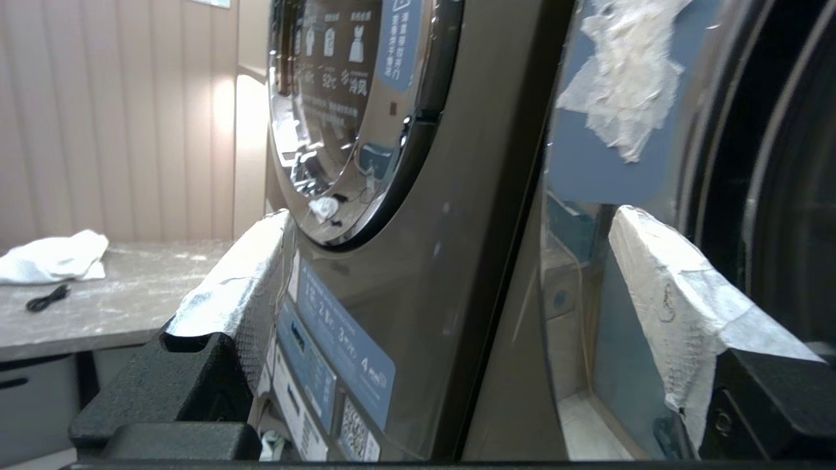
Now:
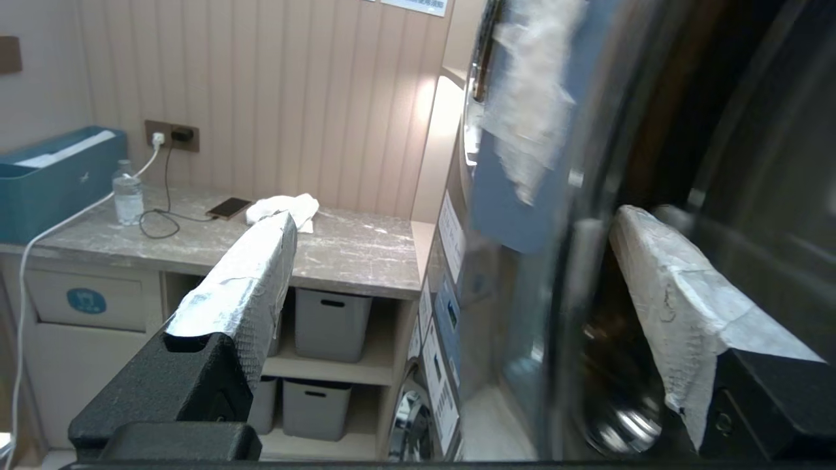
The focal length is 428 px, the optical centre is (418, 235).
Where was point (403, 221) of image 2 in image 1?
[225, 242]
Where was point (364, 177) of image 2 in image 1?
[165, 199]
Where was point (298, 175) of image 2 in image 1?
[70, 209]
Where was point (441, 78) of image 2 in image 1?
[240, 76]
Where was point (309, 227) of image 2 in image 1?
[99, 271]
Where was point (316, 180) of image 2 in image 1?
[98, 211]
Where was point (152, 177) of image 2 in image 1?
out of view
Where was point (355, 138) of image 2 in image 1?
[143, 154]
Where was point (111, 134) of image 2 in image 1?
out of view
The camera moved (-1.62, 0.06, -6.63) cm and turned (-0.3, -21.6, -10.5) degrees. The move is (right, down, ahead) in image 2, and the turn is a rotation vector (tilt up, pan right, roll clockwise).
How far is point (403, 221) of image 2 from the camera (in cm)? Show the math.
In image 1: (225, 242)
Lens distortion: small
Without the rotation = (225, 242) rotated by (0.3, 21.6, 10.5) degrees = (399, 221)
Disparity in x = 399 - 403 = -4 px, too small to triangulate
Depth by eye ≈ 168.7 cm
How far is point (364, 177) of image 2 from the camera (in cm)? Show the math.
In image 1: (165, 199)
Lens distortion: small
Without the rotation = (165, 199) rotated by (0.3, 21.6, 10.5) degrees = (359, 175)
Disparity in x = 359 - 364 = -5 px, too small to triangulate
Depth by eye ≈ 161.5 cm
